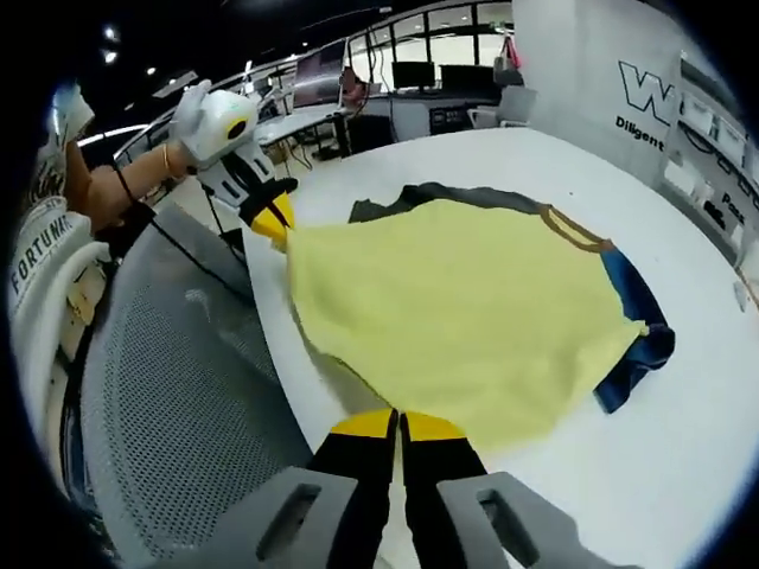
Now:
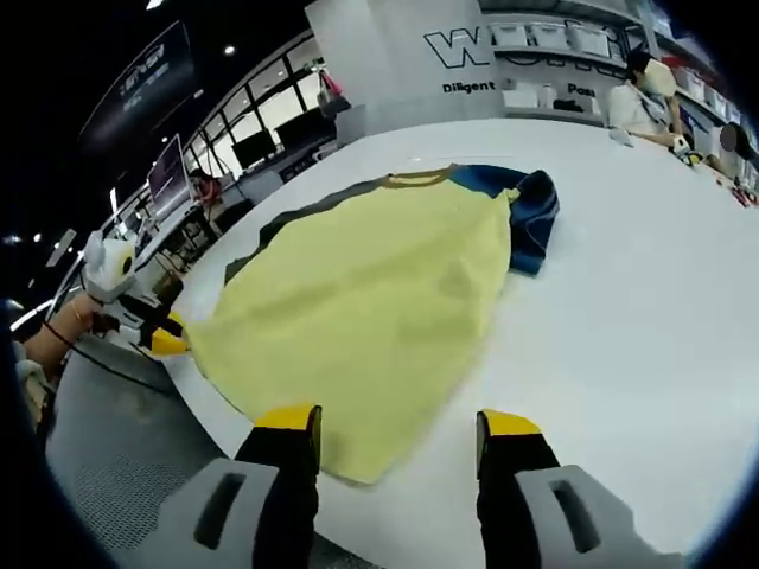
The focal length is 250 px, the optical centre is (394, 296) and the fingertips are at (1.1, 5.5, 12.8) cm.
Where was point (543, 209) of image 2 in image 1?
[655, 363]
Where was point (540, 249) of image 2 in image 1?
[627, 390]
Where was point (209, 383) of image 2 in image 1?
[290, 307]
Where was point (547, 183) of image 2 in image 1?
[672, 344]
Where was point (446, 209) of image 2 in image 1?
[583, 290]
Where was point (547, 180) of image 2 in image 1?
[673, 342]
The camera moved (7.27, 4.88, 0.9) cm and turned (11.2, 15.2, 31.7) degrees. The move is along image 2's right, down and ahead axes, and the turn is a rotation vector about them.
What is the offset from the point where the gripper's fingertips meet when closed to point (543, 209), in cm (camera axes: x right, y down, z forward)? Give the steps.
In image 1: (655, 363)
Lens distortion: too large to triangulate
Depth by eye: about 17.7 cm
Right of the camera: about 12.8 cm
Down from the camera: about -7.5 cm
From the fingertips = (right, down, depth) - fingertips = (12.8, -7.5, 17.7) - (1.1, 5.5, 12.8) = (11.7, -13.0, 4.9) cm
Would the fingertips close on that exact spot? no
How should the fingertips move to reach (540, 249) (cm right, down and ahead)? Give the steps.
In image 1: (627, 390)
Lens distortion: too large to triangulate
Depth by eye: about 18.1 cm
Right of the camera: about 12.2 cm
Down from the camera: about -4.0 cm
From the fingertips = (right, down, depth) - fingertips = (12.2, -4.0, 18.1) - (1.1, 5.5, 12.8) = (11.1, -9.5, 5.3) cm
Would the fingertips close on that exact spot? no
